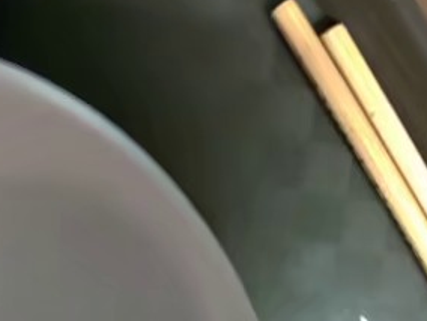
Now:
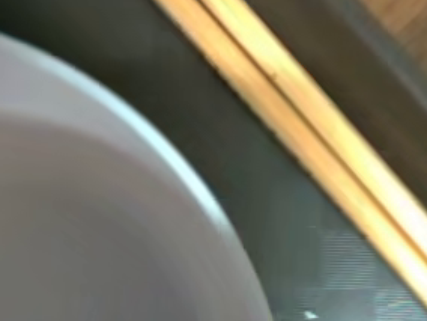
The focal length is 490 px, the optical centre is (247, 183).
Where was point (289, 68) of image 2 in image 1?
[385, 110]
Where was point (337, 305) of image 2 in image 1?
[385, 316]
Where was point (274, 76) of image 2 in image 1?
[372, 114]
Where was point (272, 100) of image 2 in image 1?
[368, 134]
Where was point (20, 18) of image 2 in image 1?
[166, 27]
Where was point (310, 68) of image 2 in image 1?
[398, 112]
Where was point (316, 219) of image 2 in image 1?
[380, 238]
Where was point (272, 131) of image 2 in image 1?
[361, 159]
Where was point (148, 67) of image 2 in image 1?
[265, 87]
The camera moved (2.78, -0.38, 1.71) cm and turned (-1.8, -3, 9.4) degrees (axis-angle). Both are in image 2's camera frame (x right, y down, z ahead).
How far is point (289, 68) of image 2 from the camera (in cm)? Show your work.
In image 1: (385, 110)
Lens distortion: small
Corrected for the turn = (385, 110) rotated by (1.8, 3, -9.4) degrees = (398, 69)
Disparity in x = 398 - 289 = 109 px
Pixels from centre = 398 - 247 = 151 px
Depth = (focal length * move right - pixels from centre * move ahead) / disparity = (490 * 2.78 - 151 * 1.71) / 109 = (1362.2 - 258.21) / 109 = 1103.99 / 109 = 10.1 cm
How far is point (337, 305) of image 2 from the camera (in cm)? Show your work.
In image 1: (385, 316)
Lens distortion: small
Corrected for the turn = (385, 316) rotated by (1.8, 3, -9.4) degrees = (431, 275)
Disparity in x = 431 - 337 = 94 px
Pixels from centre = 431 - 247 = 184 px
Depth = (focal length * move right - pixels from centre * move ahead) / disparity = (490 * 2.78 - 184 * 1.71) / 94 = (1362.2 - 314.64) / 94 = 1047.56 / 94 = 11.1 cm
